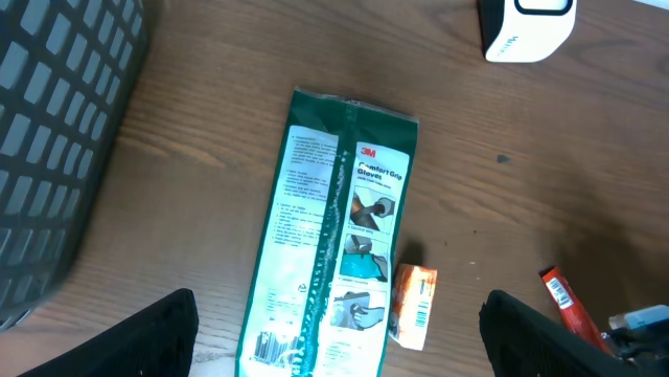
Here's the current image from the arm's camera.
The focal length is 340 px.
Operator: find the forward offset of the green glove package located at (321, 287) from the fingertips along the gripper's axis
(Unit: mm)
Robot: 171 mm
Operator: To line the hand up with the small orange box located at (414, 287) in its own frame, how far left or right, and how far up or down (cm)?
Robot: 7.4 cm to the right; 15.2 cm down
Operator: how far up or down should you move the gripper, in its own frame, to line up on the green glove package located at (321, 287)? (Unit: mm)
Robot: 147 mm down
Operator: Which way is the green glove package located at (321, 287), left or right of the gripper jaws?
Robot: left
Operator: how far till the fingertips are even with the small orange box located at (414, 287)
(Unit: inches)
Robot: 6.9 in
